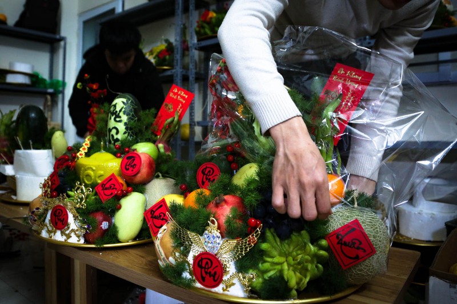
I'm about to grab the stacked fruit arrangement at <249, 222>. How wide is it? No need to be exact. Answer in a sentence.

The stacked fruit arrangement at <249, 222> has a width of 0.38 meters.

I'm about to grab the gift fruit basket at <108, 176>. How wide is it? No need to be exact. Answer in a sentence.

The gift fruit basket at <108, 176> has a width of 0.44 meters.

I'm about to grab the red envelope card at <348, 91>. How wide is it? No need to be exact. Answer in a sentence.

The red envelope card at <348, 91> has a width of 0.07 meters.

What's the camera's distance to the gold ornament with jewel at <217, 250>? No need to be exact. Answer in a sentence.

The camera sees the gold ornament with jewel at <217, 250> at a depth of 0.82 meters.

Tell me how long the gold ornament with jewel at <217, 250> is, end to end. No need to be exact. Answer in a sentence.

At full length, the gold ornament with jewel at <217, 250> measures close to 0.16 meters.

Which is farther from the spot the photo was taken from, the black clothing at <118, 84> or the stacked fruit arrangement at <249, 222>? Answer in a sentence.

Of the two, the black clothing at <118, 84> and the stacked fruit arrangement at <249, 222>, the farther is the black clothing.

